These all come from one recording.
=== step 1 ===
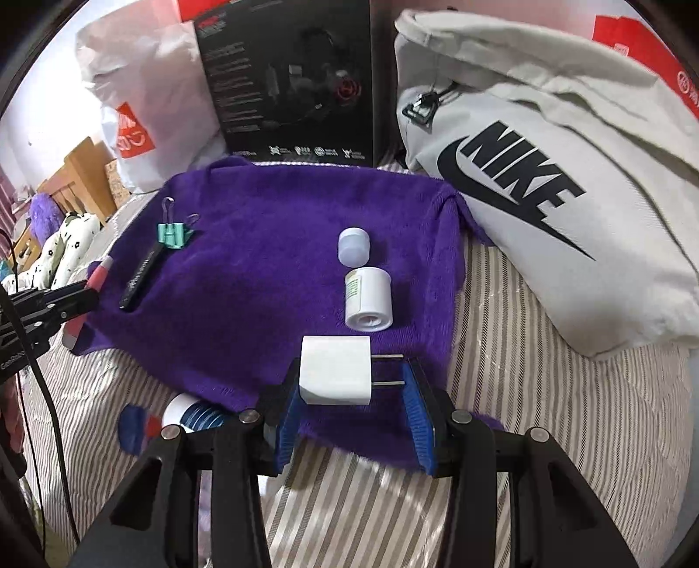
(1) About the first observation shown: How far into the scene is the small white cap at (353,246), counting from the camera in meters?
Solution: around 0.187 metres
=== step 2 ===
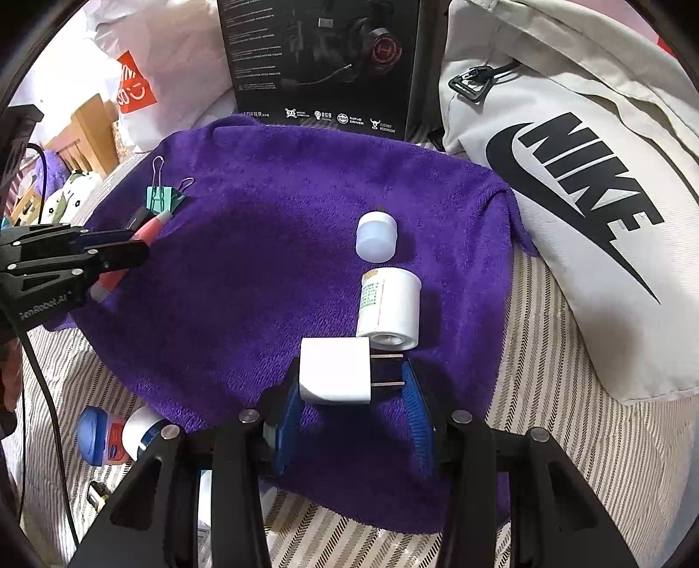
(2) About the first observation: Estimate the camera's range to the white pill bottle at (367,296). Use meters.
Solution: around 0.156 metres
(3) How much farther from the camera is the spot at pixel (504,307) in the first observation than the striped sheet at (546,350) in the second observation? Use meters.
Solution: 0.048 metres
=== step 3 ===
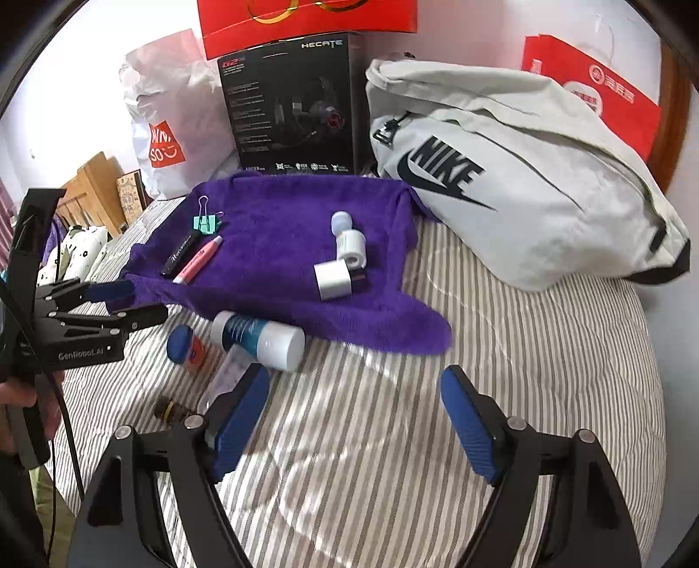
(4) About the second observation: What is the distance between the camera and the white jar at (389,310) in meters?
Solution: around 0.113 metres
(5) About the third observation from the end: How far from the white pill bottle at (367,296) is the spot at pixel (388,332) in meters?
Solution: around 0.031 metres
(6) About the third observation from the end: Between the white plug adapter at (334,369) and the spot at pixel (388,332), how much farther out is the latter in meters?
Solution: around 0.070 metres
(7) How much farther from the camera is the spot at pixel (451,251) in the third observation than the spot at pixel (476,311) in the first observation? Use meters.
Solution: 0.104 metres
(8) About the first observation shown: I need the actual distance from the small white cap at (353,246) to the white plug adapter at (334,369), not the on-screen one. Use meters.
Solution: around 0.106 metres
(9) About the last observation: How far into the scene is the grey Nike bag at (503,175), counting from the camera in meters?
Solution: around 0.197 metres
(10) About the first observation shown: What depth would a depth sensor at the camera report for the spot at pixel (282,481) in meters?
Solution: around 0.128 metres
